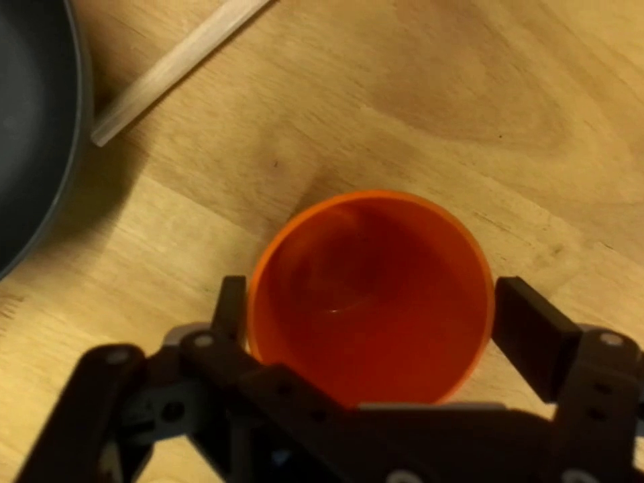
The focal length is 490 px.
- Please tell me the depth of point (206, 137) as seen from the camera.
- about 22.1 centimeters
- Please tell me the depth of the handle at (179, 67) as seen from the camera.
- about 20.4 centimeters
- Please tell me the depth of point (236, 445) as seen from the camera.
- about 9.7 centimeters
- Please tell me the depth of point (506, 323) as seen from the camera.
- about 15.8 centimeters
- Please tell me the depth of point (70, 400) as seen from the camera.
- about 9.1 centimeters
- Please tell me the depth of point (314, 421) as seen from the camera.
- about 8.4 centimeters
